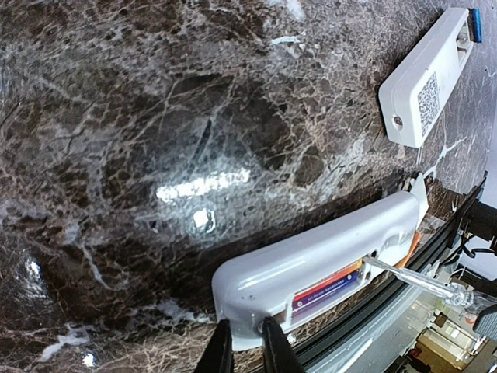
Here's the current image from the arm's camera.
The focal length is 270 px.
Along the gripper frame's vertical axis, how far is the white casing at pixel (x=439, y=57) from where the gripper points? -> 10.8 centimetres up
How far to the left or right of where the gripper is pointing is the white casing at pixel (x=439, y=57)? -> 10.4 centimetres right
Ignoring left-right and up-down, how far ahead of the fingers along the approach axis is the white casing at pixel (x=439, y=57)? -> roughly 6.3 centimetres
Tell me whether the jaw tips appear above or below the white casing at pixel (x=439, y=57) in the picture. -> below
